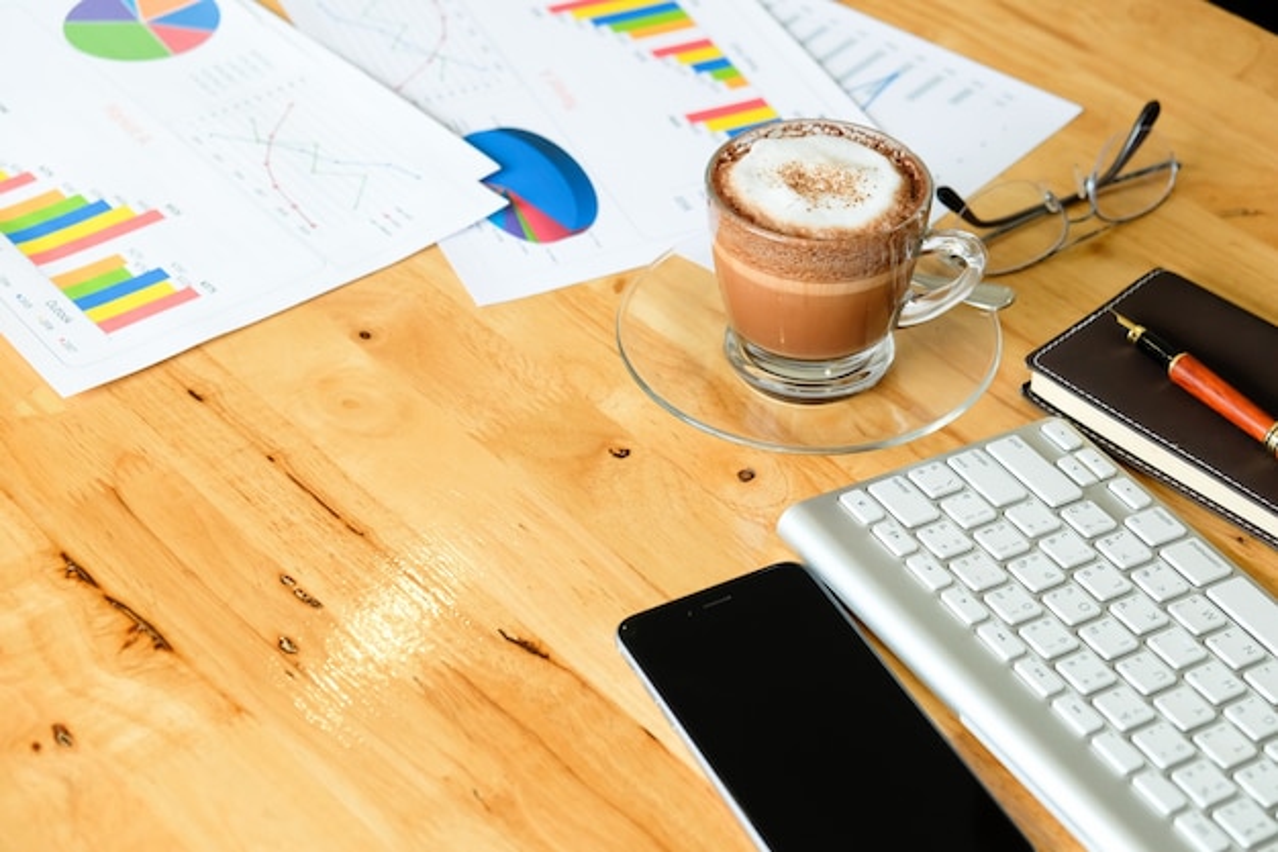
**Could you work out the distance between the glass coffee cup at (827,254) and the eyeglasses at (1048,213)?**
approx. 16.6 centimetres

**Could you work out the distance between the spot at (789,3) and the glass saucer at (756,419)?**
approx. 29.1 centimetres

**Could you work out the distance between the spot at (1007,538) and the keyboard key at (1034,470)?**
approx. 3.5 centimetres

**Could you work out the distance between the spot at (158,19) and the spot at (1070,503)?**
approx. 48.0 centimetres

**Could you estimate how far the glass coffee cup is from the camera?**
approx. 80.4 centimetres

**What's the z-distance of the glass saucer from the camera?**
approx. 84.8 centimetres

